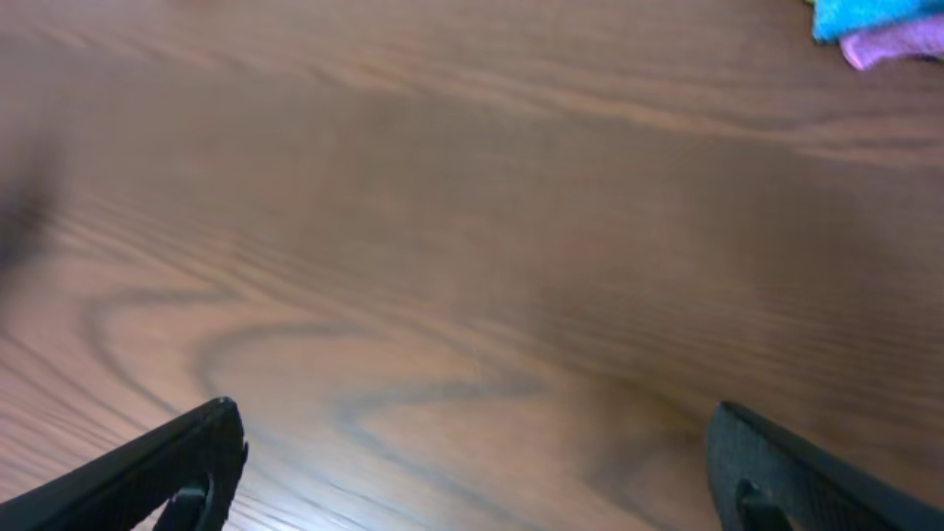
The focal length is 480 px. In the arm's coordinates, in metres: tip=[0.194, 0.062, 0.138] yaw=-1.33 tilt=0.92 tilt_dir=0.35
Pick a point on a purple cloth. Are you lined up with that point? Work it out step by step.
Purple cloth: pixel (912, 37)
Where the gripper would land, going straight down: (510, 482)
Offset right in the image ≈ 0.246 m
Offset up in the image ≈ 0.238 m
Image right, in the arm's axes = (cos(yaw), sin(yaw)) = (cos(-1.33), sin(-1.33)) = (0.238, -0.971)
Image up, in the arm's axes = (-sin(yaw), cos(yaw)) = (0.971, 0.238)
Move = offset right × image right + offset up × image up = 0.246 × (0.238, -0.971) + 0.238 × (0.971, 0.238) = (0.290, -0.182) m
Goal = tip + move = (0.194, 0.062) + (0.290, -0.182) = (0.484, -0.120) m
Length of the move = √(0.290² + (-0.182)²) = 0.342 m
Lined up (within 0.02 m)? 0.342 ≥ 0.02, so no
